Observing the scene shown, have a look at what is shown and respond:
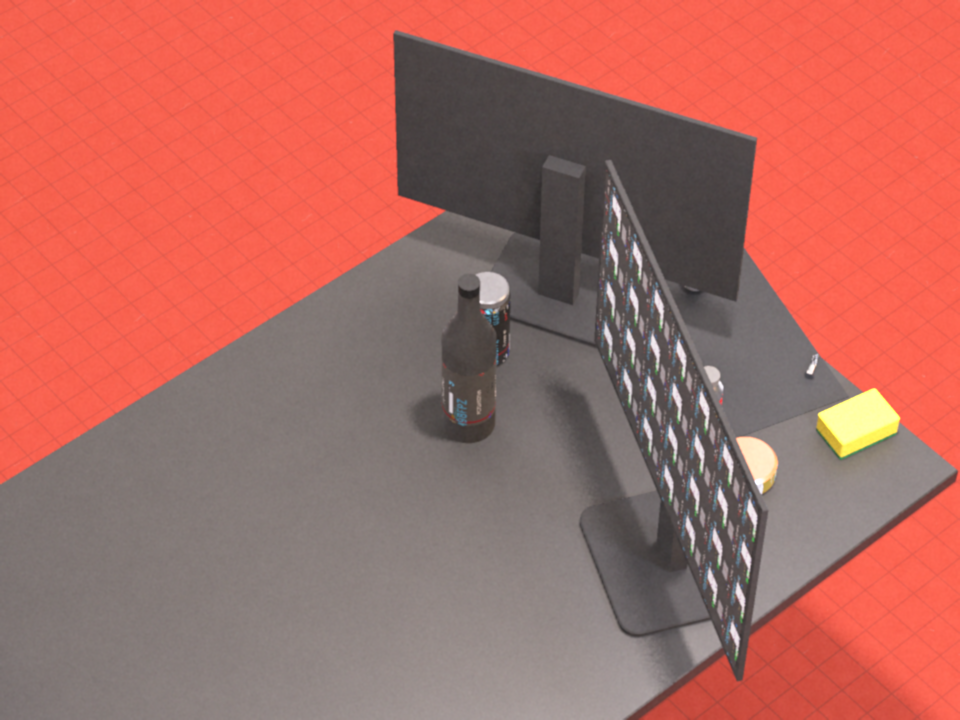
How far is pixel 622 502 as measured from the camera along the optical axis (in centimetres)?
362.3

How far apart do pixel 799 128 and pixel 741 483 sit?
2.174 metres

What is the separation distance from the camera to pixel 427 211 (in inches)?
196.35

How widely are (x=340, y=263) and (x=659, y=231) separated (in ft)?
4.294

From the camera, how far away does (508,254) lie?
154.13 inches

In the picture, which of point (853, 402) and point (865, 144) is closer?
point (853, 402)

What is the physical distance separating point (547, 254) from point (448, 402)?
291mm

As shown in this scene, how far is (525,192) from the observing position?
3.752m

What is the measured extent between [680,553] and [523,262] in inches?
23.41

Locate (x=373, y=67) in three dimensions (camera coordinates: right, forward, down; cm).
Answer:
(-21.3, 523.7, -58.4)

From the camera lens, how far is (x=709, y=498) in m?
3.224

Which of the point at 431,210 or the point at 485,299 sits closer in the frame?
the point at 485,299

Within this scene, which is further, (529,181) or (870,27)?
(870,27)

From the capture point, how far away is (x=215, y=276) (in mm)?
4879

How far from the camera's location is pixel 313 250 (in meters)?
4.922

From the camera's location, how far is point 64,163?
199.33 inches

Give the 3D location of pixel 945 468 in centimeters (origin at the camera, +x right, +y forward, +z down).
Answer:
(65.2, 367.6, 15.2)
